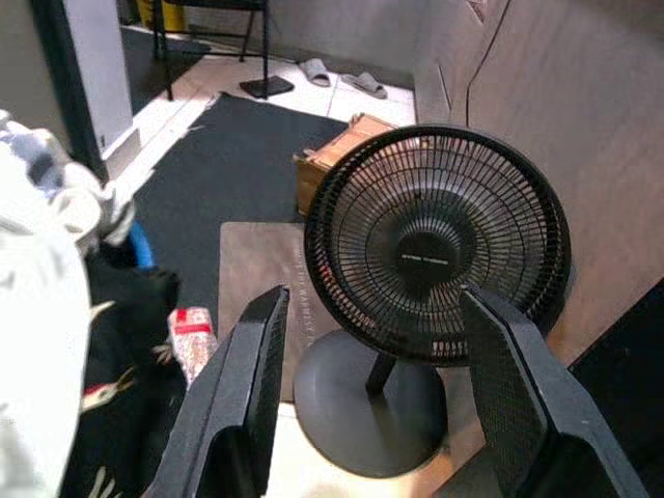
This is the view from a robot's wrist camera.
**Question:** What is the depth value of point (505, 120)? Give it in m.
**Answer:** 0.807

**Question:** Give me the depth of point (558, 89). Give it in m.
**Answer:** 0.634

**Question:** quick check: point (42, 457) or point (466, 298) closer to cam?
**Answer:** point (466, 298)

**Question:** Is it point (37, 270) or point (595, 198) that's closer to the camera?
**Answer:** point (37, 270)

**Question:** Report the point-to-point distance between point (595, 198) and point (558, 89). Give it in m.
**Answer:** 0.230

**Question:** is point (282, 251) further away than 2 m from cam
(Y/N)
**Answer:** N

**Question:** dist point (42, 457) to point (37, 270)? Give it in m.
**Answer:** 0.099

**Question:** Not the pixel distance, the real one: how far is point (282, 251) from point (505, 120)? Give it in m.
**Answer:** 0.624

